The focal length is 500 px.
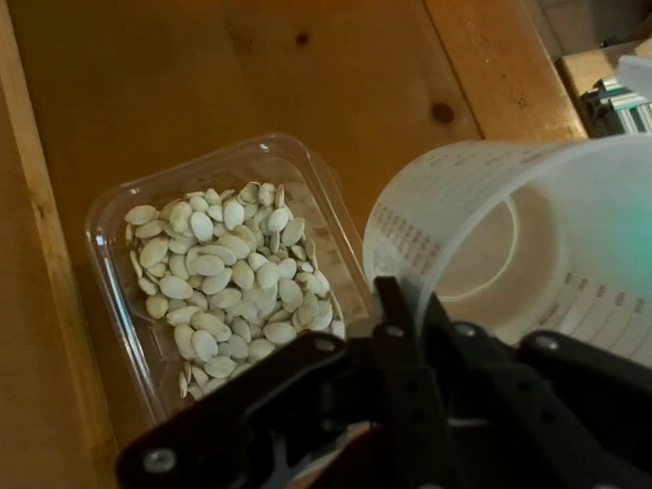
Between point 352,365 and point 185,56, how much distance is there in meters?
0.33

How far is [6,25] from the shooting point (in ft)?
1.19

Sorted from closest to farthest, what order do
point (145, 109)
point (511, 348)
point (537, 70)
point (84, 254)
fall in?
point (511, 348), point (84, 254), point (145, 109), point (537, 70)

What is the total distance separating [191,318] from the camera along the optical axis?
0.29 m

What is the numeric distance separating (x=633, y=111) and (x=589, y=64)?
8.5 cm

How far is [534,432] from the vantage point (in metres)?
0.09

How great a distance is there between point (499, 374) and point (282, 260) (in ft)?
0.73

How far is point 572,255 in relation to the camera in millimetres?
210

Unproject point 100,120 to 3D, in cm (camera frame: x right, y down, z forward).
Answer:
(-16.6, -9.1, 36.3)

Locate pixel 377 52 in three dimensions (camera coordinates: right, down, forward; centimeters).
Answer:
(4.0, -15.1, 39.5)

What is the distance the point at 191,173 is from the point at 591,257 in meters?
0.21

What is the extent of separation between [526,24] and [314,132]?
0.20m

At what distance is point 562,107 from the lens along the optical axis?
39.7 cm

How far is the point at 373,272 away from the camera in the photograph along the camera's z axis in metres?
0.20

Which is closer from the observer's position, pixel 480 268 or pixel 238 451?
pixel 238 451

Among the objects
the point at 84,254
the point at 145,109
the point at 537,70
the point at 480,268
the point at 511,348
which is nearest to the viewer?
the point at 511,348

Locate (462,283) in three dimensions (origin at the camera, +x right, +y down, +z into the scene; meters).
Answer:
(0.064, 0.018, 0.236)

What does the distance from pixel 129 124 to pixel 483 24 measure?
0.29 m

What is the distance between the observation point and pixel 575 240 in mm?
207

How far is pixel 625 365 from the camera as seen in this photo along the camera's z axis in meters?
0.11

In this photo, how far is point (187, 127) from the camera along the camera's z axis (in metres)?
0.37

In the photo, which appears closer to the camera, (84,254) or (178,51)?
(84,254)
